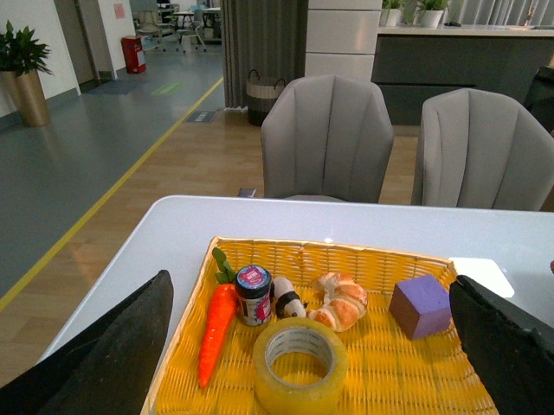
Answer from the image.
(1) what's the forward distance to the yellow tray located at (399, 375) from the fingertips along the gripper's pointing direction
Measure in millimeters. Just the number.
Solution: 196
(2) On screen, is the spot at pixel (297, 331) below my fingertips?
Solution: yes
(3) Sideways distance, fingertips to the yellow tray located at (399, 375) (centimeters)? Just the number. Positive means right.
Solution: 14.8
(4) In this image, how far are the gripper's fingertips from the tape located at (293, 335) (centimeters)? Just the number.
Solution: 36.3
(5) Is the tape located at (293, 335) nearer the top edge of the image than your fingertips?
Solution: no
